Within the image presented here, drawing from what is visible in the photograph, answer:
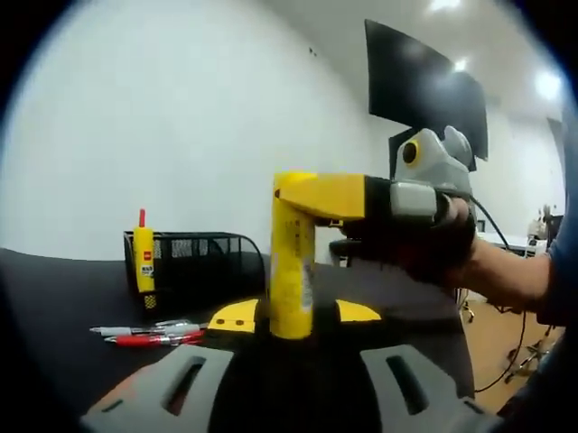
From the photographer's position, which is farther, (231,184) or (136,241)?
(231,184)

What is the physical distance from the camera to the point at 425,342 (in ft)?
0.433

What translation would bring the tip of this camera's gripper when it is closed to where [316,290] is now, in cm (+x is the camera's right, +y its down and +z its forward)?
(4.8, 8.9, 21.7)

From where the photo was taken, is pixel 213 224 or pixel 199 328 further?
pixel 213 224

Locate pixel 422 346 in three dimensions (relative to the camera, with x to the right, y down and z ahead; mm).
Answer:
(132, 133, 127)

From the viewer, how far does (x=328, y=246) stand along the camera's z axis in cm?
125.0

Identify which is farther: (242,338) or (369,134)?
(369,134)

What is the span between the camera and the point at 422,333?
151 mm

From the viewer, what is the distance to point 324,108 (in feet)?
3.994

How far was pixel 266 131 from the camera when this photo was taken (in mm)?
806

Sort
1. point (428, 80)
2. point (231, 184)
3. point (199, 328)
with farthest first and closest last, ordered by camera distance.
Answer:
point (231, 184), point (428, 80), point (199, 328)

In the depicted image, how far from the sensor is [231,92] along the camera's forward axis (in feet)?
2.108

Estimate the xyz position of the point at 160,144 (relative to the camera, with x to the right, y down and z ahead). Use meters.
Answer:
(-0.405, -0.220, 0.453)

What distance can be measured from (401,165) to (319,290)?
0.267 m

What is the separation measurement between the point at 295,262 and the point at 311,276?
1.5 centimetres

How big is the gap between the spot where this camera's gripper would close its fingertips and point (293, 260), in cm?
2.7

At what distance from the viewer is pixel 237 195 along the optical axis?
0.701 m

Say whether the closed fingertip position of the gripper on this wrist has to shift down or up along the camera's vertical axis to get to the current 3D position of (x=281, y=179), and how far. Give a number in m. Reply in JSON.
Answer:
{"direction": "up", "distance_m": 0.073}

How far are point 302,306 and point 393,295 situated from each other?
10.19 inches

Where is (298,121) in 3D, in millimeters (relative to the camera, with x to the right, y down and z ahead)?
(33, -536, 985)

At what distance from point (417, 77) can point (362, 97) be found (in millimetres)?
1777

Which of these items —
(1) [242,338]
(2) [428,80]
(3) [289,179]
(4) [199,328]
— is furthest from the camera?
(2) [428,80]

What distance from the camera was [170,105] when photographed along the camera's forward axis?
0.454m

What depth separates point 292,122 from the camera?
0.945 m

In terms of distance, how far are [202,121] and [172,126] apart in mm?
119

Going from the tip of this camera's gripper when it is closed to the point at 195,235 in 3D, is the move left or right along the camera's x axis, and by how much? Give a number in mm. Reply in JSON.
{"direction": "left", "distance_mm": 169}

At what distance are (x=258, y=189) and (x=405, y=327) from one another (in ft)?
2.343
